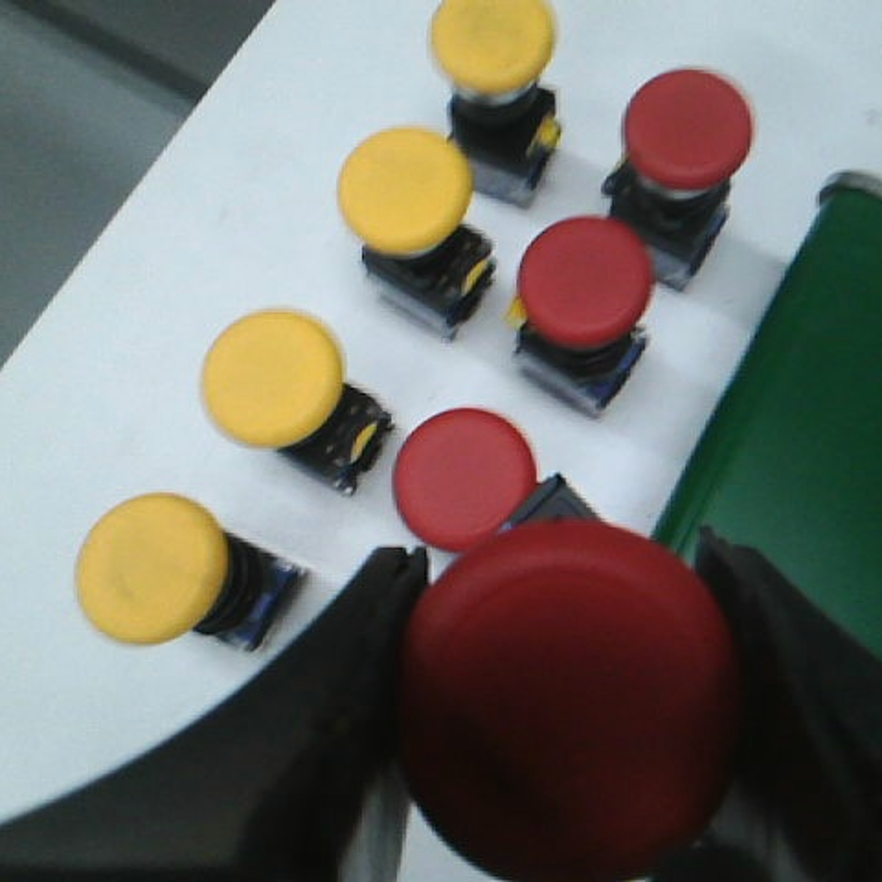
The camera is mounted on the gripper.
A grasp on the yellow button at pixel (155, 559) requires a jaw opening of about 1.5 in.
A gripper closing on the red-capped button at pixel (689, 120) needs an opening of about 1.4 in.
